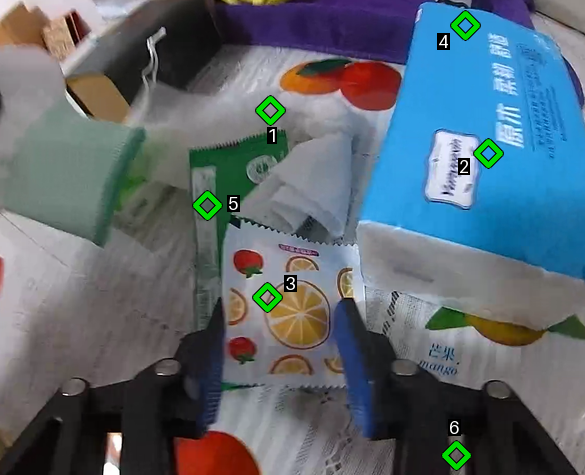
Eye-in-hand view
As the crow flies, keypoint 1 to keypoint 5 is 79 mm.
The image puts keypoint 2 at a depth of 84 mm.
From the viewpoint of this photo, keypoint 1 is 192 mm away.
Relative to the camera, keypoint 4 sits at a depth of 118 mm.
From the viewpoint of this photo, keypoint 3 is 119 mm away.
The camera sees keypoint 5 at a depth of 156 mm.
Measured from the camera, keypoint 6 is 93 mm away.
